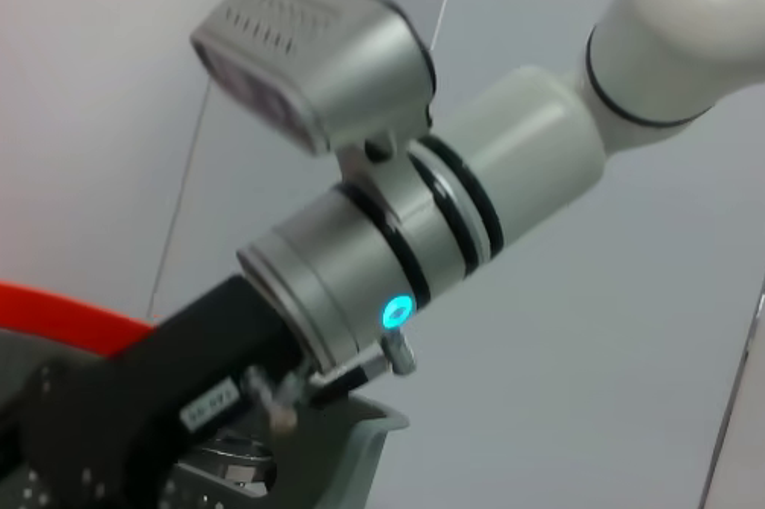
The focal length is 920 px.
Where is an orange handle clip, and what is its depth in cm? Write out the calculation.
Position in the image: (9, 307)
Edges: (12, 328), (20, 286)
Apparent size = sqrt((20 - 12)**2 + (328 - 286)**2) = 43 px
Real size ~ 2.3 cm
Depth = focal length * real size / apparent size = 920 * 2.3 / 43 = 49.2 cm
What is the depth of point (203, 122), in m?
0.680
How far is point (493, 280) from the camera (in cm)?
98.9
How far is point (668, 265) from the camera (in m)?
0.925
